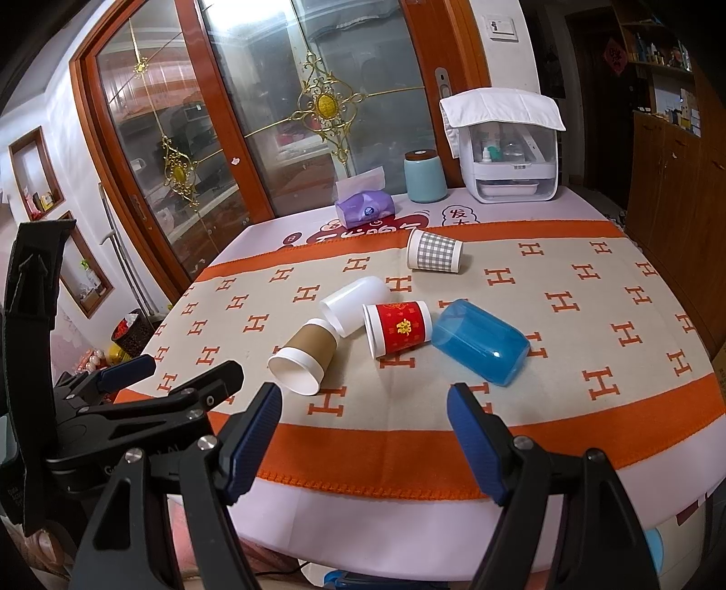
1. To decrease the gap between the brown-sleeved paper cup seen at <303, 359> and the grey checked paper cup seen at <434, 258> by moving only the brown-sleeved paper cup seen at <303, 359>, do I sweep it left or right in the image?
right
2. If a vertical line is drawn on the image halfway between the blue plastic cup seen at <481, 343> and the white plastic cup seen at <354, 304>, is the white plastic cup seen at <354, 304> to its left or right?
left
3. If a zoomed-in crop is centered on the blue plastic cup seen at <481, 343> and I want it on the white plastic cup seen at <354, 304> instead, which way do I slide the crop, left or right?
left
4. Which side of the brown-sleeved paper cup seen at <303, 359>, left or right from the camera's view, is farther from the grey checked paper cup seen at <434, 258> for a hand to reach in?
left
